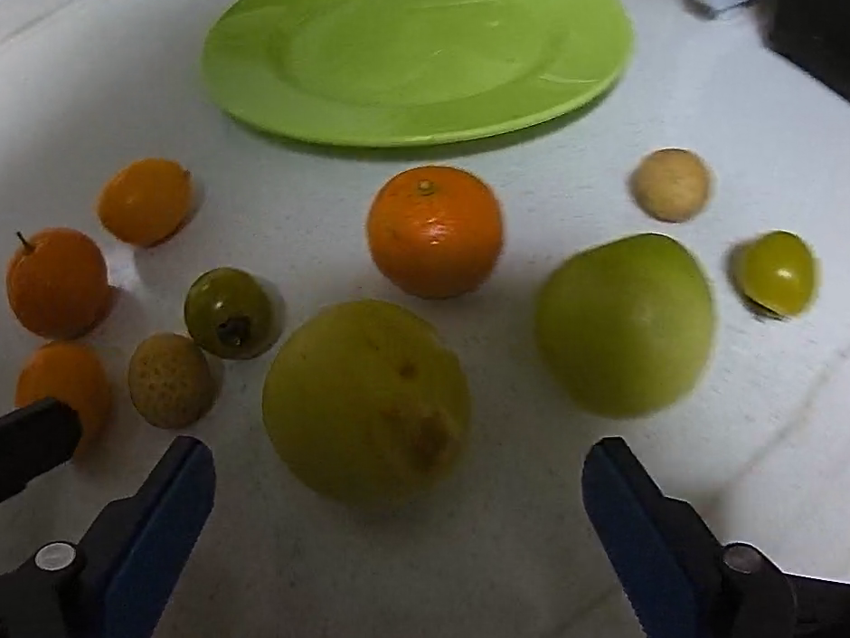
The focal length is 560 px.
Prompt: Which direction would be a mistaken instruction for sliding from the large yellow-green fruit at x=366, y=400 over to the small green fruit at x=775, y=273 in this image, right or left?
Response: left

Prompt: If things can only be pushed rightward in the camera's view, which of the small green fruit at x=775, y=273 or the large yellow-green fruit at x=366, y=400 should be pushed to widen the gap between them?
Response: the small green fruit

